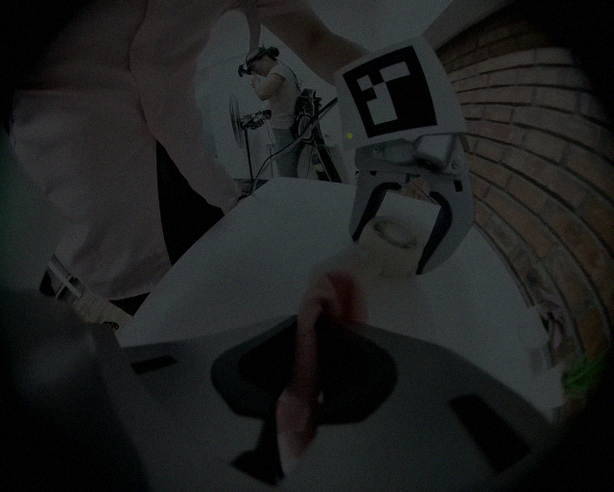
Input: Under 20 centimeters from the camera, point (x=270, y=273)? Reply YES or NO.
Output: YES
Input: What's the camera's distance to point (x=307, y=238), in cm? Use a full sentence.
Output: The estimated depth of point (x=307, y=238) from the camera is 20.4 centimeters.
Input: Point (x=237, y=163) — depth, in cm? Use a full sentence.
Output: Seen from the camera, point (x=237, y=163) lies at a depth of 214.8 centimeters.
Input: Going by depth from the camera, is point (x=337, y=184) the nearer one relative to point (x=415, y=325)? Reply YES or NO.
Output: NO
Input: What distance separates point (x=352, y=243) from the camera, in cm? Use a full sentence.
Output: Looking through the camera, point (x=352, y=243) is about 20.0 centimeters away.
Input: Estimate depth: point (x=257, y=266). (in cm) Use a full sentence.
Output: The estimated depth of point (x=257, y=266) from the camera is 16.1 centimeters.
